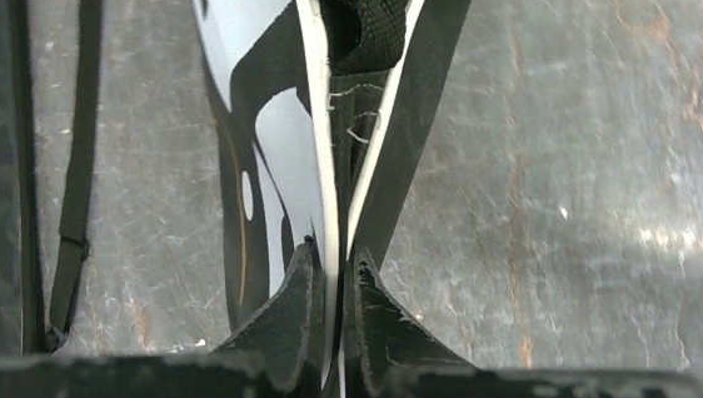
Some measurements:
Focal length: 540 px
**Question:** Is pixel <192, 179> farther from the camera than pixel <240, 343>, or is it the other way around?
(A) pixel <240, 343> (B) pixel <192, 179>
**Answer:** B

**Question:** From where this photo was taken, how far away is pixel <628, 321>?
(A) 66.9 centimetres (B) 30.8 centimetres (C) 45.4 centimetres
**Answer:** B

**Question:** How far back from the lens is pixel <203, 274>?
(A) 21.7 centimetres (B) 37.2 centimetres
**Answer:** B

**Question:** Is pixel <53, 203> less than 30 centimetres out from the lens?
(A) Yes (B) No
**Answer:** B

